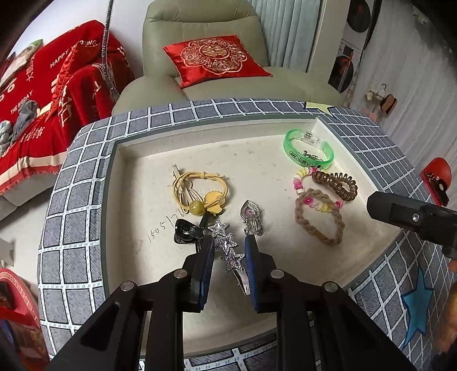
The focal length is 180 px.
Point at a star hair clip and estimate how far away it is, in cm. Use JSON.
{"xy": [228, 248], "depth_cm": 13.6}
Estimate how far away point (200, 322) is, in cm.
10.6
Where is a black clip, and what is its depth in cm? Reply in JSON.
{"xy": [184, 231], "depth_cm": 13.6}
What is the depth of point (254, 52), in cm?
83.3
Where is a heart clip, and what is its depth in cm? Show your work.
Pixel: (251, 218)
Endpoints: (242, 219), (261, 217)
Span in pixels = sqrt((261 - 242)^2 + (219 - 217)^2) = 19 px
Physical span ≈ 1.7 cm
Distance from the camera = focal length * physical span / span in pixels = 180 * 1.7 / 19 = 16.1 cm
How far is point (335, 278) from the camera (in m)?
0.13
